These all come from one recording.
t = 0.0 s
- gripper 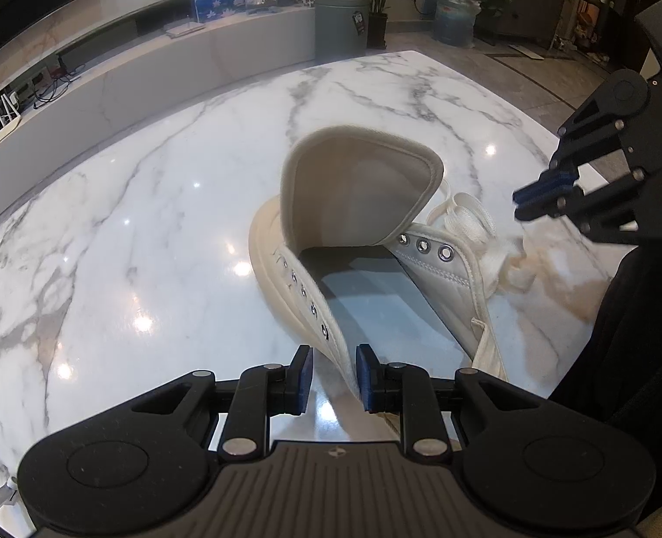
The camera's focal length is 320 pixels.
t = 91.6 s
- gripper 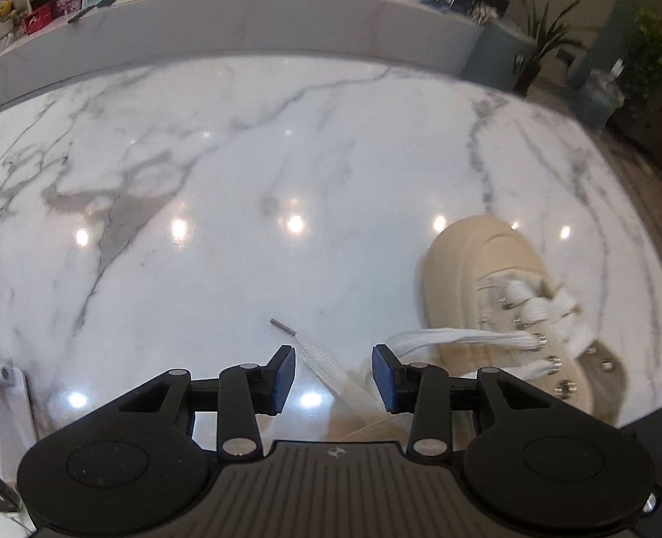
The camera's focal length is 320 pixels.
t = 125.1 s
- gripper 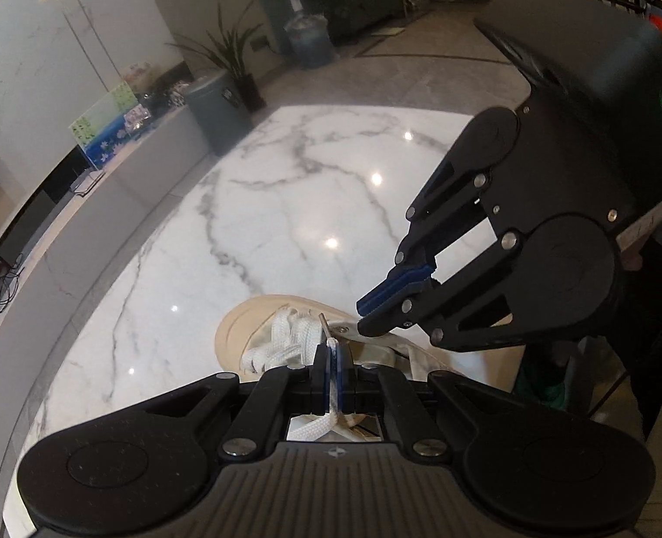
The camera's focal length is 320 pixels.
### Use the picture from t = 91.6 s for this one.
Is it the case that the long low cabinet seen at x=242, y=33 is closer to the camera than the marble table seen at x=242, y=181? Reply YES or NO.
NO

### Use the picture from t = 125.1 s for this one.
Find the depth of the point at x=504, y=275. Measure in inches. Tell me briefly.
About 4.6 inches.

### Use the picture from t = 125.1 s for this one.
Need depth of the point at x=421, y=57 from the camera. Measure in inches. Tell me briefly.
About 66.8 inches from the camera.

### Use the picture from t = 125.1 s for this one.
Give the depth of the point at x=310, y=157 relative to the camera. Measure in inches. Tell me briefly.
That's 20.2 inches.

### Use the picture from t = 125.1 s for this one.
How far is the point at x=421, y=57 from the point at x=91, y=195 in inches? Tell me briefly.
I'd say 78.8 inches.

